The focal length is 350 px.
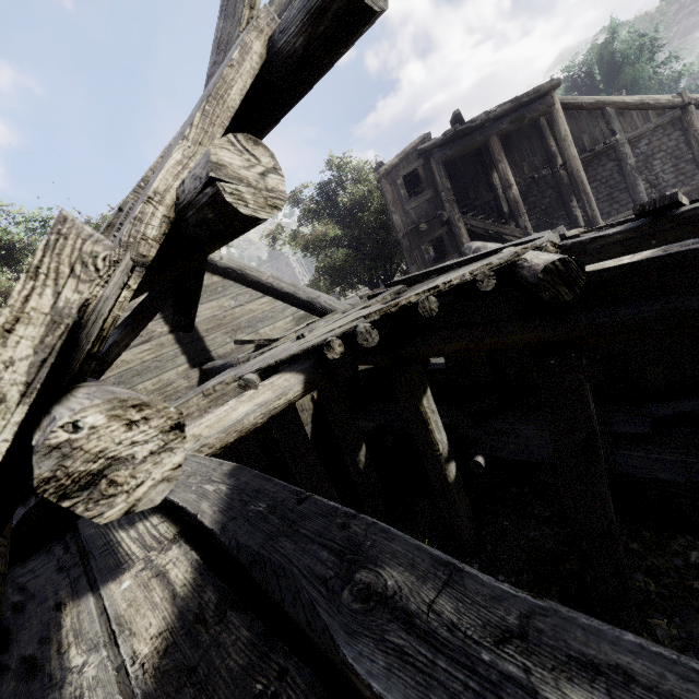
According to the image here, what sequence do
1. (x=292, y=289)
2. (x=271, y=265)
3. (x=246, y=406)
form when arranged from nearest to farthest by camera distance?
(x=246, y=406)
(x=292, y=289)
(x=271, y=265)

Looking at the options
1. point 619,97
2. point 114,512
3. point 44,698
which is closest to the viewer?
point 114,512

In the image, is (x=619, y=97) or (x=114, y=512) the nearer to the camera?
(x=114, y=512)

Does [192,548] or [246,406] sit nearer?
[192,548]

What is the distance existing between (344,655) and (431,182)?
51.9ft

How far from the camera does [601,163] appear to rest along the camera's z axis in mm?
14703

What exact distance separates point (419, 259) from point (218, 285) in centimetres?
938

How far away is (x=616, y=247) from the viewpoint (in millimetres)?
5367

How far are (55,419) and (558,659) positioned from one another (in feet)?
3.54

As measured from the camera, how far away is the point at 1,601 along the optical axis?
1191mm

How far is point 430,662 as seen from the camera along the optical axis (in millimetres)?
788

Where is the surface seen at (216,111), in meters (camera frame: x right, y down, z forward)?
(-0.47, -0.85, 1.25)

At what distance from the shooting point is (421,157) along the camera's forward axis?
557 inches

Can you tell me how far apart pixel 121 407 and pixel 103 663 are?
1370 mm

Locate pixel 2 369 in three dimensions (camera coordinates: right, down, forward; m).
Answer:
(-0.59, 0.03, 0.60)

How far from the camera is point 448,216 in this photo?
14.2 meters

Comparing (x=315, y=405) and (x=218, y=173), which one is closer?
(x=218, y=173)

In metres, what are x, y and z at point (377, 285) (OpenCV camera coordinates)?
(1.91, -4.38, 23.95)

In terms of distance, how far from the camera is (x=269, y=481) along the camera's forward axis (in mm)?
1864

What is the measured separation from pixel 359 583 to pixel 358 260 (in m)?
20.4

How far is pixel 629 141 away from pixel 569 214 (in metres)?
3.37

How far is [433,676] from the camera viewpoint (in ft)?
2.49

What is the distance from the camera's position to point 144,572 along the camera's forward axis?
173 centimetres
